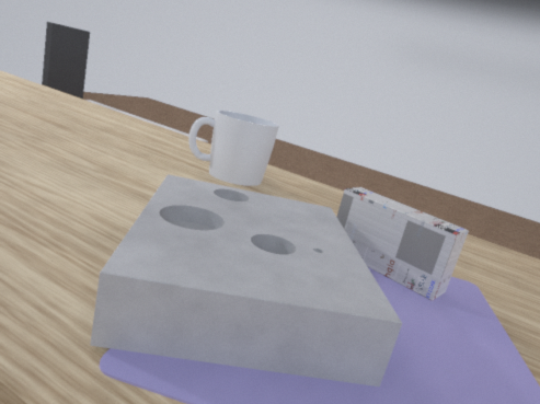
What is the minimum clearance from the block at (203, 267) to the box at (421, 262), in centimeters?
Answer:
roughly 1.1 centimetres
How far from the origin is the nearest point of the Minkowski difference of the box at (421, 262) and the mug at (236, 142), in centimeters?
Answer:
roughly 18.1 centimetres
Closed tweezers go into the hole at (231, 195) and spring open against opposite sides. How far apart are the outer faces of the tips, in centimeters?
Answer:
roughly 3.2 centimetres
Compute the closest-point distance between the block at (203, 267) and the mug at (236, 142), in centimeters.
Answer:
roughly 17.2 centimetres
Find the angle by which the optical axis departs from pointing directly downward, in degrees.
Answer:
roughly 74°
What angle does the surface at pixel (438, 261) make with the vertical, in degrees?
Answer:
roughly 0°
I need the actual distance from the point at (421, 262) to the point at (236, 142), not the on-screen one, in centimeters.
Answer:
roughly 29.4 centimetres
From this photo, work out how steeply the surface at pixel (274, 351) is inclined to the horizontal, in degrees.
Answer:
roughly 90°
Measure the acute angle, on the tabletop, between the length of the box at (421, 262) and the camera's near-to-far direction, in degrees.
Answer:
roughly 51°
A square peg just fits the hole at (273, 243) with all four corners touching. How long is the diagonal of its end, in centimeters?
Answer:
roughly 3.2 centimetres
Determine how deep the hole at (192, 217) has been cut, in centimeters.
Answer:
roughly 1.3 centimetres
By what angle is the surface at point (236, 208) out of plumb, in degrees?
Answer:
roughly 90°
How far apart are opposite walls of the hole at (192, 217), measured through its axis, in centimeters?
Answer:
roughly 4.7 centimetres
